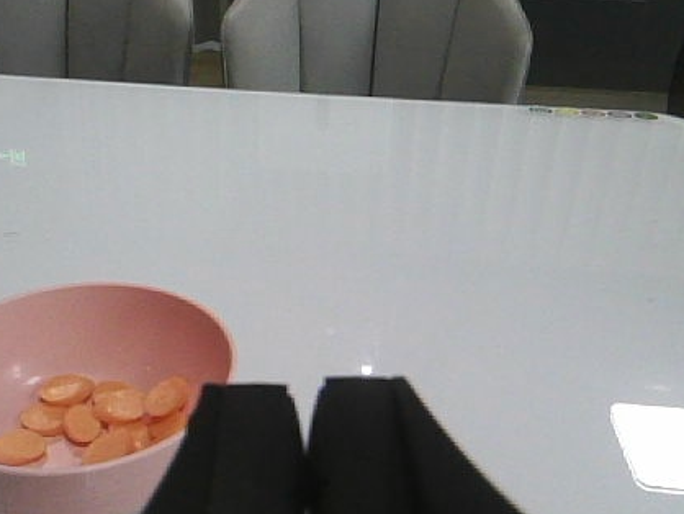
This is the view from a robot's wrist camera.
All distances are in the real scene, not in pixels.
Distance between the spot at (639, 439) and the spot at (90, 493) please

27.7 centimeters.

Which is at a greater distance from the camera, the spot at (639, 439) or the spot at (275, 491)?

The spot at (639, 439).

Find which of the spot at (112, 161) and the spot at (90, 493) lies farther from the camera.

The spot at (112, 161).

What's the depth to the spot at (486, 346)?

48.8 centimeters.

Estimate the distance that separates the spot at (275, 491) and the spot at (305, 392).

34.0 centimeters.

